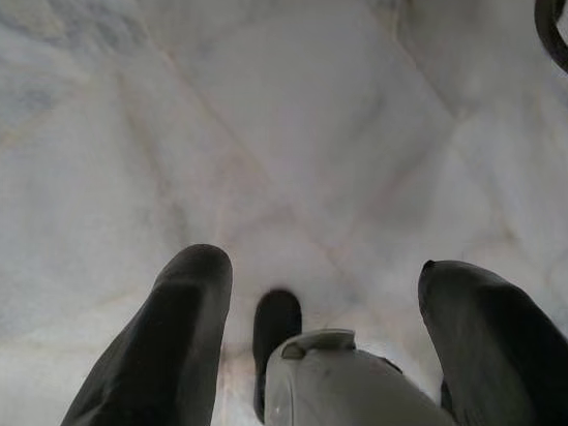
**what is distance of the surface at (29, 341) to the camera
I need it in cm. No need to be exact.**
approximately 57 cm

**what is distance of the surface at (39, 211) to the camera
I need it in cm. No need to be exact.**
approximately 58 cm

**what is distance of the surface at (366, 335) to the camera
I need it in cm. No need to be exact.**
approximately 62 cm

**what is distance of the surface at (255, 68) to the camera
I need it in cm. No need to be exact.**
approximately 61 cm

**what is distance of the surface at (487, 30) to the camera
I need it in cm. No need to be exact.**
approximately 67 cm

